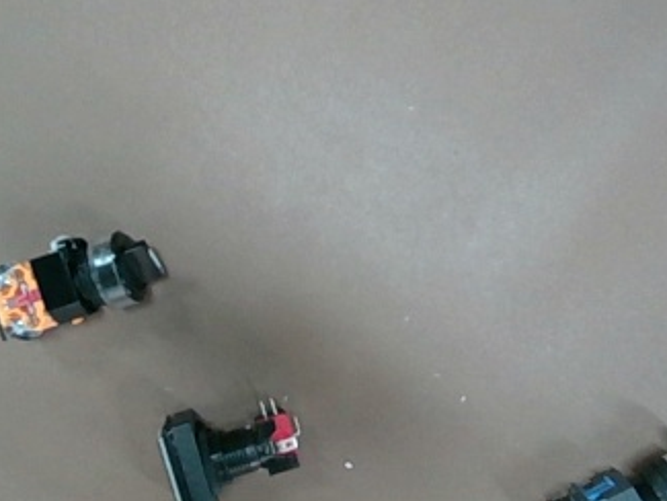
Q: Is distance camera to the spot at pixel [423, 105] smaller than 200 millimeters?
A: no
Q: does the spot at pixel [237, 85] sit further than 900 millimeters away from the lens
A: no
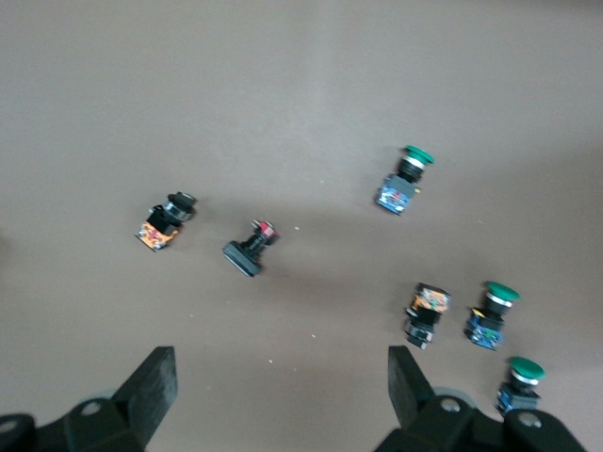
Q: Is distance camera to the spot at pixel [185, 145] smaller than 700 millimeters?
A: yes
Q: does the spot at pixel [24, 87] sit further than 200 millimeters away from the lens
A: yes
